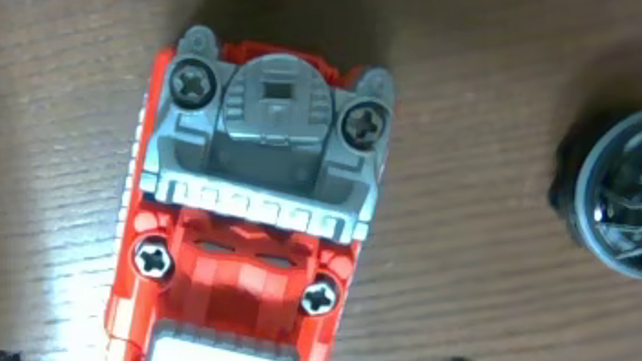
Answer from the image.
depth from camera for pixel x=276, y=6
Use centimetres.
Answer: approximately 18.5 centimetres
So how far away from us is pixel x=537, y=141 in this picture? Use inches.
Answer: approximately 8.0 inches
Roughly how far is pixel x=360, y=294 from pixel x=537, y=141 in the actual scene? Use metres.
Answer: approximately 0.076 metres
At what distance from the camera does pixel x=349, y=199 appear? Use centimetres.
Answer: approximately 13.6 centimetres
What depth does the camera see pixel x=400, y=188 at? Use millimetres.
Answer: approximately 200 millimetres
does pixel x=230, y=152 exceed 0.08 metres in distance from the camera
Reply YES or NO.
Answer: YES
